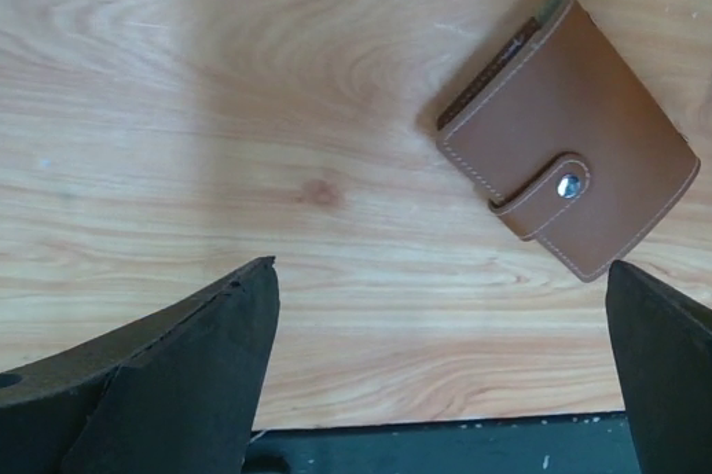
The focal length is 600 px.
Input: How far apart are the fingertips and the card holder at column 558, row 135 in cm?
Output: 10.4
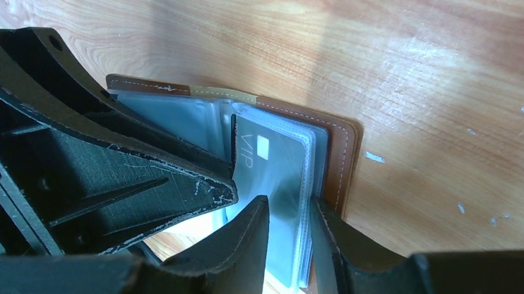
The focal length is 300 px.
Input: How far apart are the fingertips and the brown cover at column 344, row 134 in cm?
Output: 4.7
